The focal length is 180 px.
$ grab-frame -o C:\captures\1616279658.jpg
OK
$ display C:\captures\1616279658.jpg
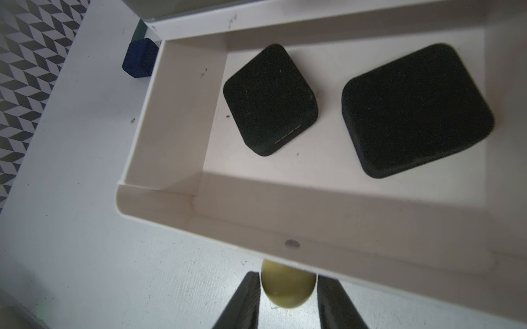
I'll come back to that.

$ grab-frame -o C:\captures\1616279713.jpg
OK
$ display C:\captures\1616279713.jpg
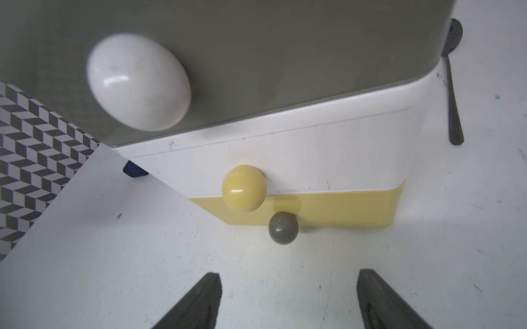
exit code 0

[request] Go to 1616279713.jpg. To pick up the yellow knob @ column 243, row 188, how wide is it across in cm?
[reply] 2.9cm
